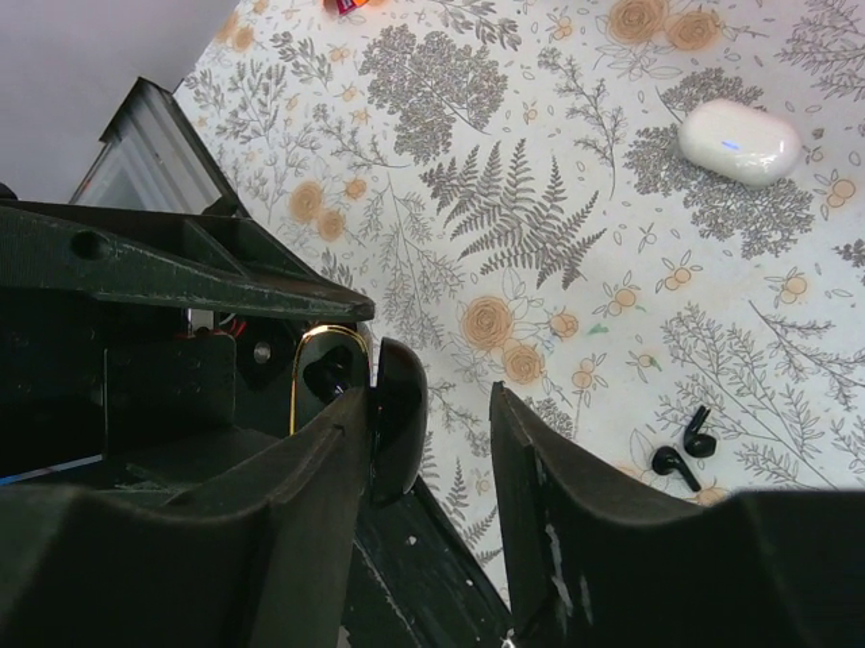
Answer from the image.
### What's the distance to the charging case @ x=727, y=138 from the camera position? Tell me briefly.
The camera is separated from the charging case @ x=727, y=138 by 30.8 centimeters.

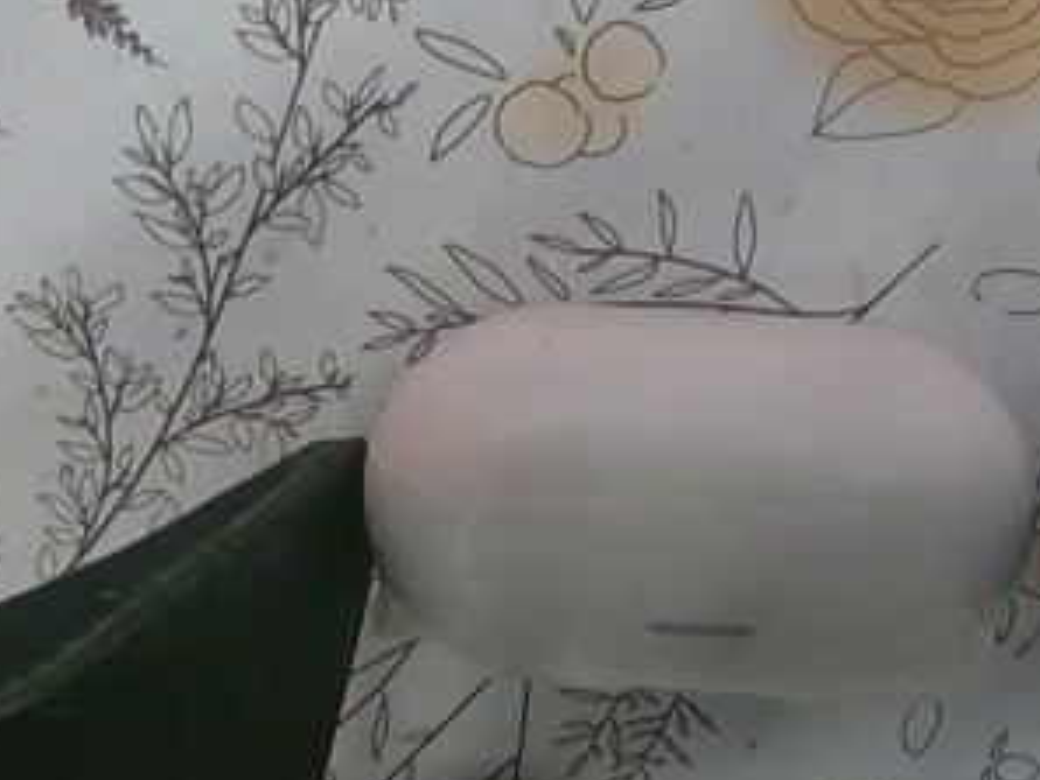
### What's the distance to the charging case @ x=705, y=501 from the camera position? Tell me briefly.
The camera is separated from the charging case @ x=705, y=501 by 13.0 centimeters.

